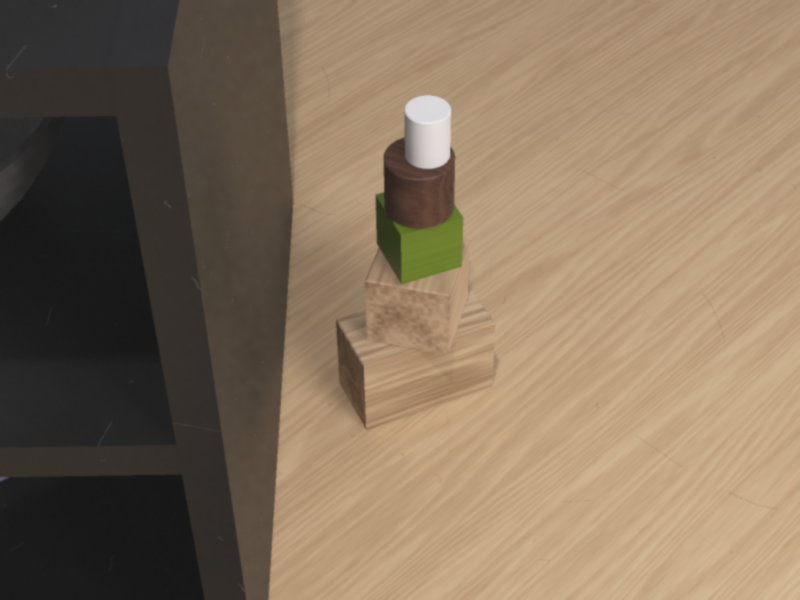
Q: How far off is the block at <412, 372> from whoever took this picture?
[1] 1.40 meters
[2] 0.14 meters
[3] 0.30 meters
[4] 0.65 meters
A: [4]
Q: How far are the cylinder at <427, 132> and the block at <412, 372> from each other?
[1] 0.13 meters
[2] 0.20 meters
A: [1]
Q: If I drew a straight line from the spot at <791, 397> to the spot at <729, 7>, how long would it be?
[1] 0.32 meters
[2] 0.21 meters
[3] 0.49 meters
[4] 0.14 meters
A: [1]
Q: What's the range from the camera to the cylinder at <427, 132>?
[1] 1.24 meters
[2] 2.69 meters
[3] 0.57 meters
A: [3]
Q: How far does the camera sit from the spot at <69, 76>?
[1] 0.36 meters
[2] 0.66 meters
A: [1]
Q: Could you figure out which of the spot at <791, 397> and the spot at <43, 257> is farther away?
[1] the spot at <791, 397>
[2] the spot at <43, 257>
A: [1]
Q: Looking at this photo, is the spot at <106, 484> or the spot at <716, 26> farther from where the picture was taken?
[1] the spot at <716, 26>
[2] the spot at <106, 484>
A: [1]
